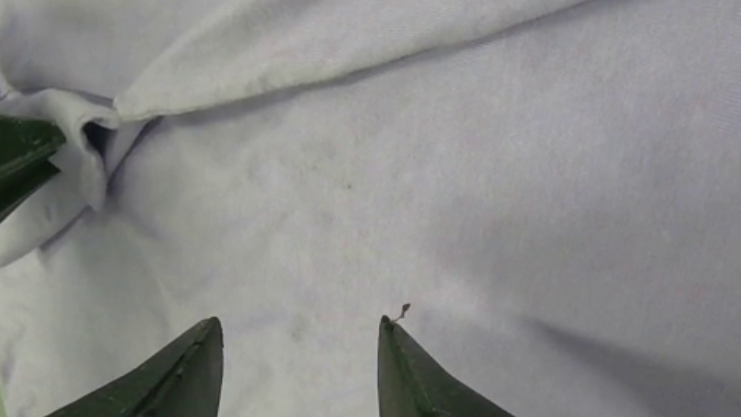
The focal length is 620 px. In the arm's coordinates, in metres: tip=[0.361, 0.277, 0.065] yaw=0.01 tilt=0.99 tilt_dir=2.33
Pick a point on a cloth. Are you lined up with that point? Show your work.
Cloth: pixel (511, 112)
Going straight down, the gripper lands at: (420, 297)
Error right in the picture: about 0.026 m
Error up in the picture: about 0.053 m
Picture right, in the arm's axes = (cos(yaw), sin(yaw)) = (cos(0.01), sin(0.01)) = (1.000, 0.010)
Picture up, in the arm's axes = (-sin(yaw), cos(yaw)) = (-0.010, 1.000)
Move = error right * picture right + error up * picture up = 0.026 * (1.000, 0.010) + 0.053 * (-0.010, 1.000) = (0.025, 0.053) m
New position = tip + move = (0.361, 0.277) + (0.025, 0.053) = (0.386, 0.330) m
Distance to move = sqrt(0.025^2 + 0.053^2) = 0.059 m
Lined up (within 0.02 m)? 0.059 >= 0.02, so no
